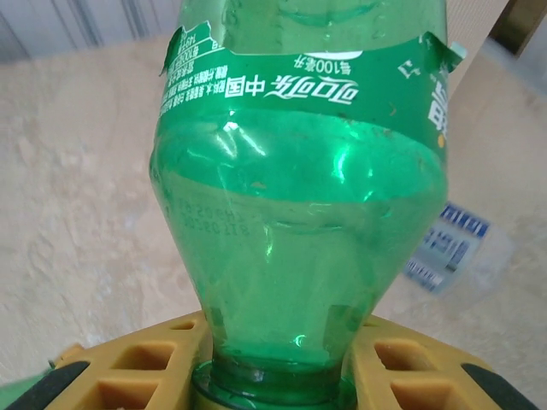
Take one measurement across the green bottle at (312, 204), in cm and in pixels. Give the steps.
True span ≈ 4.9 cm
Opposite edges: (161, 204), (442, 204)
Apparent span = 442 - 161 = 281 px
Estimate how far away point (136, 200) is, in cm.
32.5
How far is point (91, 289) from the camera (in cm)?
27.3
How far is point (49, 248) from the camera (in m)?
0.297
